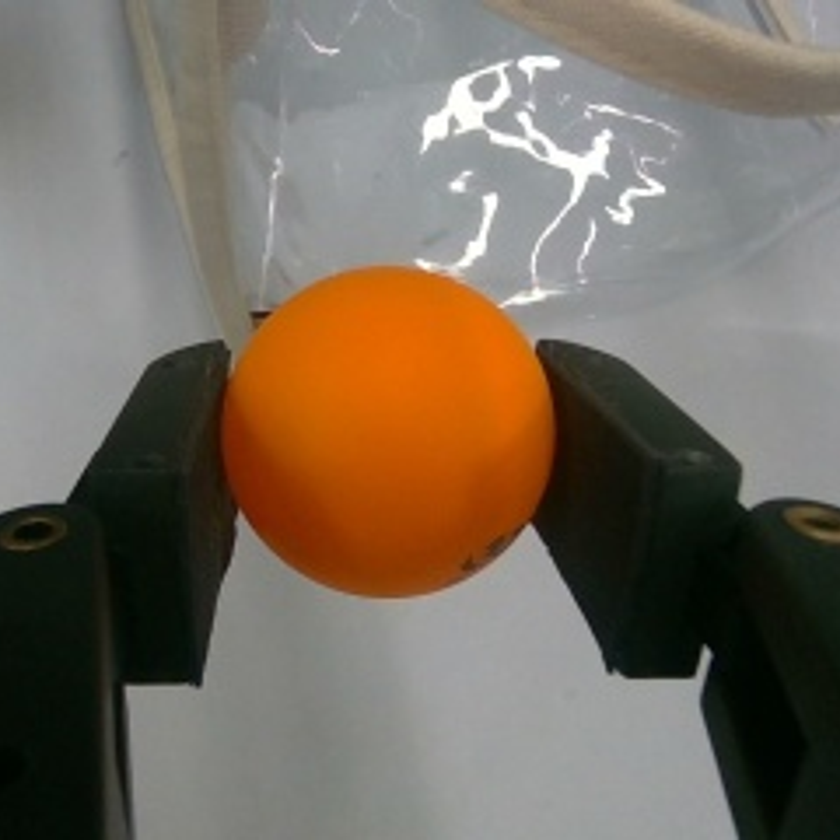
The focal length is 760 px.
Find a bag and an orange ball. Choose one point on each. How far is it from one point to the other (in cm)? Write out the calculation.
Bag: pixel (565, 159), depth ≈ 29.8 cm
Orange ball: pixel (390, 453), depth ≈ 8.7 cm
Offset in the image plane ≈ 13.6 cm
Depth offset = 29.8 − 8.7 = 21.1 cm
Distance = √(offset in the image plane² + depth offset²) = √(13.6² + 21.1²) = 25.1 cm
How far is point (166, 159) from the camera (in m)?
0.316
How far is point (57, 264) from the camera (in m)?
0.320
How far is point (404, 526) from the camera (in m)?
0.089
